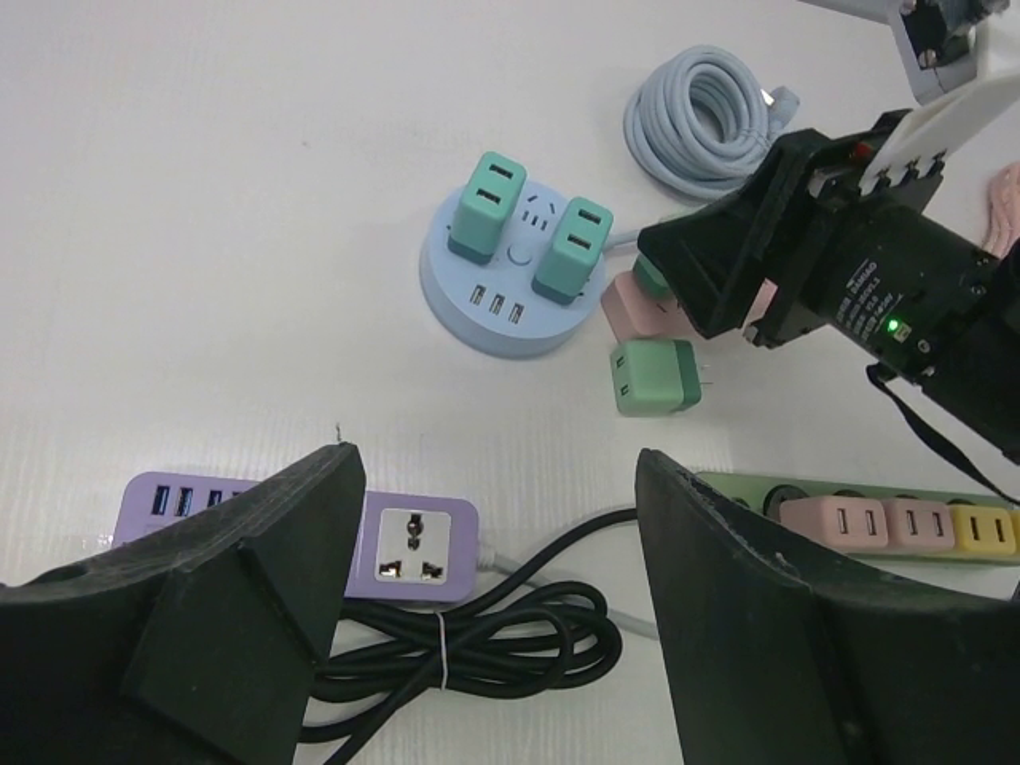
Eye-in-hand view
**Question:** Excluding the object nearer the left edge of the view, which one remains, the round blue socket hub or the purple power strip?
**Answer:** the round blue socket hub

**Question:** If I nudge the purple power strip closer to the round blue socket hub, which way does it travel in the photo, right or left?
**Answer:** right

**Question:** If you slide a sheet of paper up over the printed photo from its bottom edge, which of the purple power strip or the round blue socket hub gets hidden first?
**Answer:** the purple power strip

